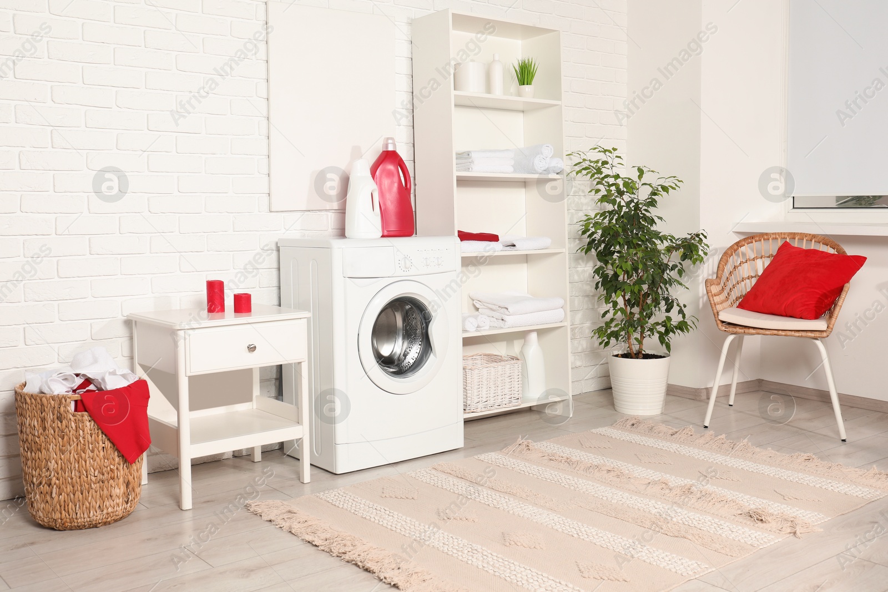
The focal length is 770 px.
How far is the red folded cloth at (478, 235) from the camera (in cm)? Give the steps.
Endpoints: (457, 235), (499, 239)
Actual span ≈ 18.1 cm
Span in the image = sqrt((499 - 457)^2 + (239 - 235)^2) = 42 px
Depth = focal length * actual span / span in the image = 770 * 18.1 / 42 = 331.8 cm
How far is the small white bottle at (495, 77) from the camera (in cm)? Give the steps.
Endpoints: (495, 53), (496, 95)
Actual span ≈ 18.6 cm
Span in the image = sqrt((496 - 495)^2 + (95 - 53)^2) = 42 px
Depth = focal length * actual span / span in the image = 770 * 18.6 / 42 = 341.0 cm
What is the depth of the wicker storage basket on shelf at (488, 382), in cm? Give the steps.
Endpoints: (491, 353), (491, 409)
Actual span ≈ 25.1 cm
Span in the image = 409 - 353 = 56 px
Depth = focal length * actual span / span in the image = 770 * 25.1 / 56 = 345.1 cm
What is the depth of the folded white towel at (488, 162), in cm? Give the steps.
Endpoints: (456, 161), (514, 161)
Actual span ≈ 25.2 cm
Span in the image = 514 - 456 = 58 px
Depth = focal length * actual span / span in the image = 770 * 25.2 / 58 = 334.6 cm
